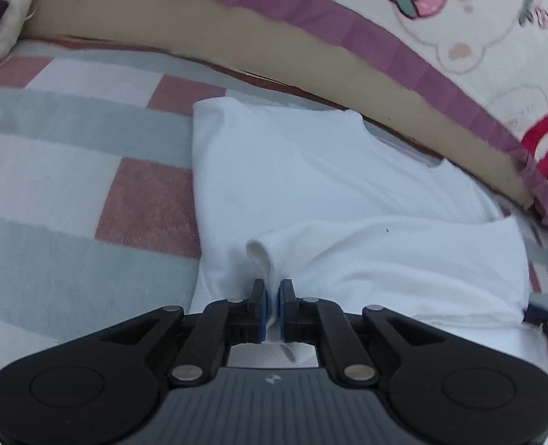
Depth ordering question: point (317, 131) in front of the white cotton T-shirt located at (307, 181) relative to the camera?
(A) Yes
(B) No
B
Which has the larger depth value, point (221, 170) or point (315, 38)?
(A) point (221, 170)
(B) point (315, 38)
B
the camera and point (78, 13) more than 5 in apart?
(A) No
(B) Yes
B
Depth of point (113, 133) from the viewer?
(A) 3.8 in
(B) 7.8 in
B
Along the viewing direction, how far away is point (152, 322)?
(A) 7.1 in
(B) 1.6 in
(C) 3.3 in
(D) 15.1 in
C
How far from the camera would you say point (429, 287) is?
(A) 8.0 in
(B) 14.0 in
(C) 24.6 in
A
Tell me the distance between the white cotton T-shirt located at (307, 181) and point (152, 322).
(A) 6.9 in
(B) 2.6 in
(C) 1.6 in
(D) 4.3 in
A
